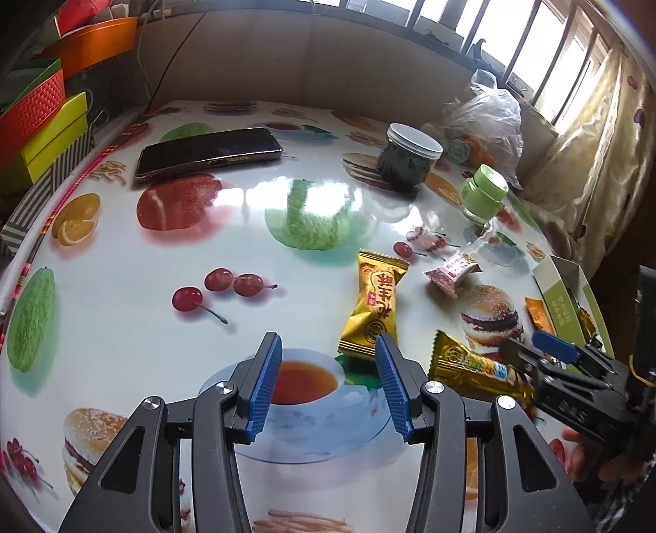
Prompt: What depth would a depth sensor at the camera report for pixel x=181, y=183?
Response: Roughly 19.8 cm.

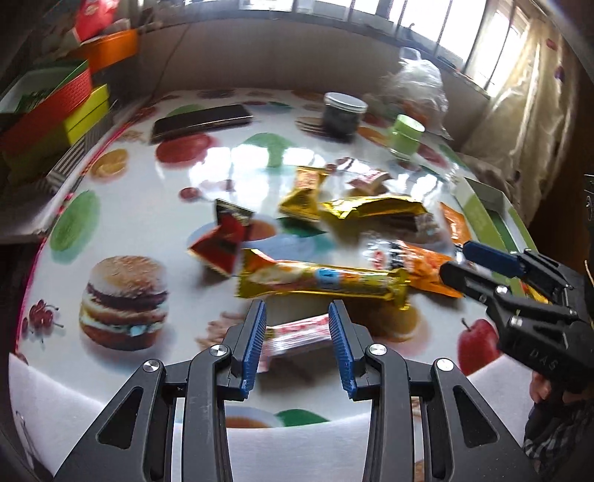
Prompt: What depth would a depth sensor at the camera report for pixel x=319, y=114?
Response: Roughly 38.5 cm.

